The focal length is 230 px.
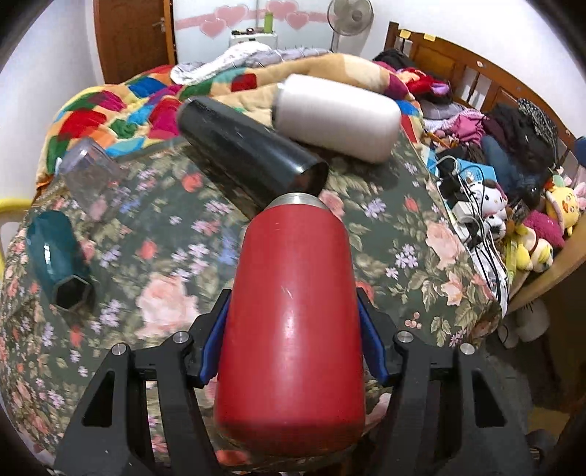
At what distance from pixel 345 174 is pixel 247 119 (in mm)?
119

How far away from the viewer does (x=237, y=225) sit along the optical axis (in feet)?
0.631

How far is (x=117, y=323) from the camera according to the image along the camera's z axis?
0.135m

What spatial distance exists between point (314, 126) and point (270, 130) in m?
0.057

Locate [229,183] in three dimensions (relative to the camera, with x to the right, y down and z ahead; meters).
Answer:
(-0.065, -0.054, 0.219)

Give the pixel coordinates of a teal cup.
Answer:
(59,260)

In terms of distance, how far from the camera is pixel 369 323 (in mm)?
83

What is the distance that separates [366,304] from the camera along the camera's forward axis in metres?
0.094

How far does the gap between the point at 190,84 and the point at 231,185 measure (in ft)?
2.173

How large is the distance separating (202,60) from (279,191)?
6.662 feet

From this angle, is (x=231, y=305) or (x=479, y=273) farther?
(x=479, y=273)

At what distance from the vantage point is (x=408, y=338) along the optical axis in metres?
0.068

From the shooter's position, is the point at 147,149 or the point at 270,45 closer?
the point at 147,149

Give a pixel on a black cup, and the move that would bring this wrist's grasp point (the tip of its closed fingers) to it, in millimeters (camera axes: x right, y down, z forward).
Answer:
(249, 161), offset (-34, -92, 35)

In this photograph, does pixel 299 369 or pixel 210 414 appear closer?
pixel 299 369

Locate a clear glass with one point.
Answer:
(88, 172)

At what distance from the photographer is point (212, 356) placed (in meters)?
0.070

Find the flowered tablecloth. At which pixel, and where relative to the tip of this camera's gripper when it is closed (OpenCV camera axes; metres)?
(403, 234), offset (0.107, -0.036, 0.070)

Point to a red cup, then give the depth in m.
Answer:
[293, 322], 0.070 m

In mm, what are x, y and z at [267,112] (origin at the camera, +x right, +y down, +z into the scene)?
(-63, -303, 492)

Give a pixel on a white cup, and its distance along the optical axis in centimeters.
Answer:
[337,114], 20.1 centimeters

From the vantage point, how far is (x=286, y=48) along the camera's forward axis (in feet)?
4.812

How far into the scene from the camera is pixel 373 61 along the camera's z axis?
1020 millimetres
